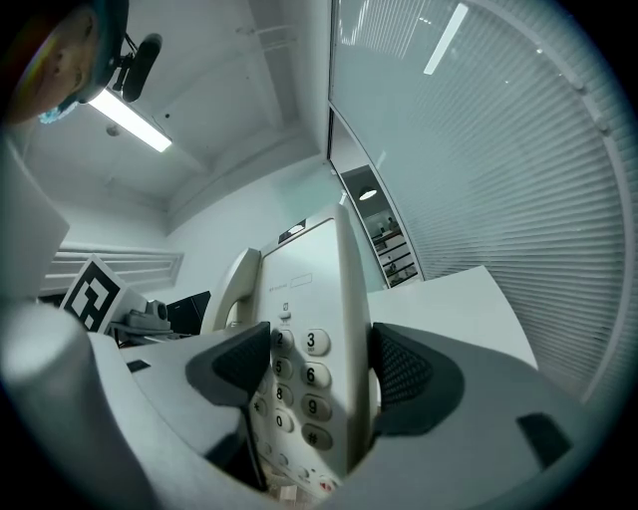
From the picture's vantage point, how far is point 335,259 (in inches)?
3.86

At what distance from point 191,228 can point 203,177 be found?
0.84 meters

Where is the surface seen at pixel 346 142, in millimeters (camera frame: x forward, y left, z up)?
(1983, -375, 1630)

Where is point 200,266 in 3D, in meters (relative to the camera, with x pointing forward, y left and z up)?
(1.794, 1.706, -0.226)

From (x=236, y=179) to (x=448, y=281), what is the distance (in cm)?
249.2

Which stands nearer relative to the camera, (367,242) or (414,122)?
(414,122)

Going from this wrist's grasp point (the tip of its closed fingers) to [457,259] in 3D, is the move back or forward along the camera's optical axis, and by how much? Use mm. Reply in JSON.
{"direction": "forward", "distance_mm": 489}

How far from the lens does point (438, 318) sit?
357 millimetres

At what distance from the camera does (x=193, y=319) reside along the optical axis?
1270 millimetres

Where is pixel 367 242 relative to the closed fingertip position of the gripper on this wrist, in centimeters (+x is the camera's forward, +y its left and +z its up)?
(167.6, -56.2, 15.0)

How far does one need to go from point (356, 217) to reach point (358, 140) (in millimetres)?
938

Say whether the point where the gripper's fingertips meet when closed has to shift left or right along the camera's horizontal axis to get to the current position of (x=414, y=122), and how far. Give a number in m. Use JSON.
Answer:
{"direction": "right", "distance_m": 0.407}

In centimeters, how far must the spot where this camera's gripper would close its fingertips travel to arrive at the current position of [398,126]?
89.9

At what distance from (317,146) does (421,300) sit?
2.21 meters

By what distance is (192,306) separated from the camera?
4.209ft

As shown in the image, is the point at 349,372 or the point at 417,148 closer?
the point at 349,372

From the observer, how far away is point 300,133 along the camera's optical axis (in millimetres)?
1926

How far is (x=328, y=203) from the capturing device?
5.873 feet

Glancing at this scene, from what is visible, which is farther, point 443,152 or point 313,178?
point 313,178

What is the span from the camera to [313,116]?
4.589 feet

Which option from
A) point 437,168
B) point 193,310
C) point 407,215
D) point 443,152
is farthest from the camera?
point 193,310

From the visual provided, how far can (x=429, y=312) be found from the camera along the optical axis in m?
0.40

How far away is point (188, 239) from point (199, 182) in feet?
3.04

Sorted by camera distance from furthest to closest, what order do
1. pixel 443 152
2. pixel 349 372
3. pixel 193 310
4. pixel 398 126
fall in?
pixel 193 310
pixel 398 126
pixel 443 152
pixel 349 372

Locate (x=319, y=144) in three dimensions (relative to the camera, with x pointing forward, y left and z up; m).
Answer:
(1.745, 0.027, 1.390)

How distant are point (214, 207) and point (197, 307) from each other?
1347 millimetres

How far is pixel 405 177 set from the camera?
0.74m
